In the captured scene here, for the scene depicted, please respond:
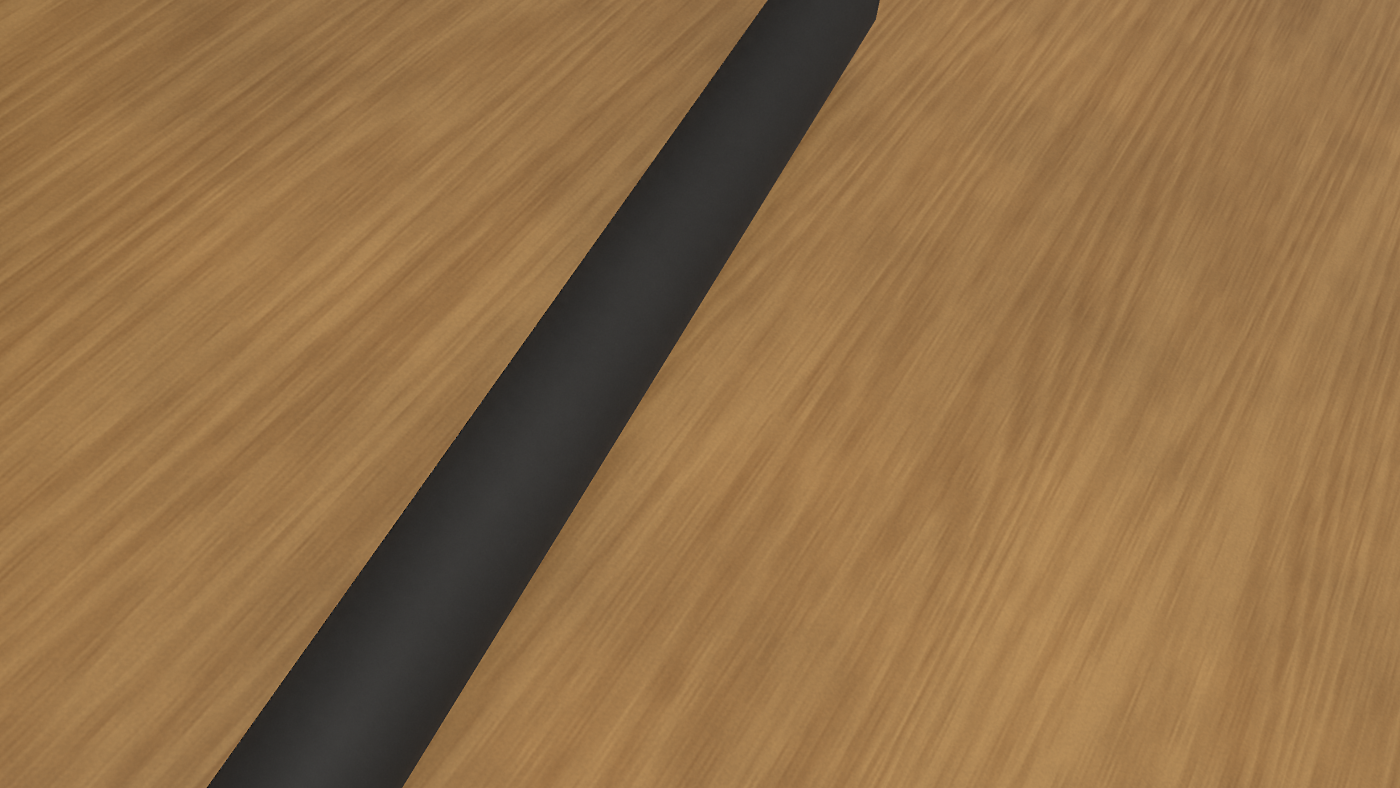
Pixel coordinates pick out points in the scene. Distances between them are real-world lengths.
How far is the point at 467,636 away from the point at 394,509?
4.6 cm

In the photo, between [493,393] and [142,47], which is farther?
[142,47]

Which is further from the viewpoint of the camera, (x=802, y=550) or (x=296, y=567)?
(x=802, y=550)

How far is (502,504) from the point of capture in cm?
32.0

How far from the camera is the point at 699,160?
0.40 metres

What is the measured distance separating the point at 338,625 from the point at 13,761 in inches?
2.08

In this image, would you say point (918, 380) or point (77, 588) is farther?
point (918, 380)

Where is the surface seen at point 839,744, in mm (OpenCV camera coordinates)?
(25, 64, 343)

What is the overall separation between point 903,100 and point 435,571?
219mm

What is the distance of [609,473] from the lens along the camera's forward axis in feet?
1.20

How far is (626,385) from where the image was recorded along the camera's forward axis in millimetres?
353

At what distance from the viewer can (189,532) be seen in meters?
0.33

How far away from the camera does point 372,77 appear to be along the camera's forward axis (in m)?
0.42

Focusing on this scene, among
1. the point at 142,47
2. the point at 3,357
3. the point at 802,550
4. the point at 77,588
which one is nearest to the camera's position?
the point at 77,588

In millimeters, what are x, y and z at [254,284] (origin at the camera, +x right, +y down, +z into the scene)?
(-86, -21, 367)

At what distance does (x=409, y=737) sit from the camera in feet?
0.96

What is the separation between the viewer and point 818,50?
43.6 centimetres

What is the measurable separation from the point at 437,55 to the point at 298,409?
0.11 metres

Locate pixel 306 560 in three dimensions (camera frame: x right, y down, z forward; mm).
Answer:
(-69, 29, 331)

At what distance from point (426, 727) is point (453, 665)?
11 millimetres

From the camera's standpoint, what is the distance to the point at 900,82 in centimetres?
48.0

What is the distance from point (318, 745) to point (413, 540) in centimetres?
4.3

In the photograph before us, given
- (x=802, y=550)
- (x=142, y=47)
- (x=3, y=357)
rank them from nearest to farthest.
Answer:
(x=3, y=357) → (x=802, y=550) → (x=142, y=47)
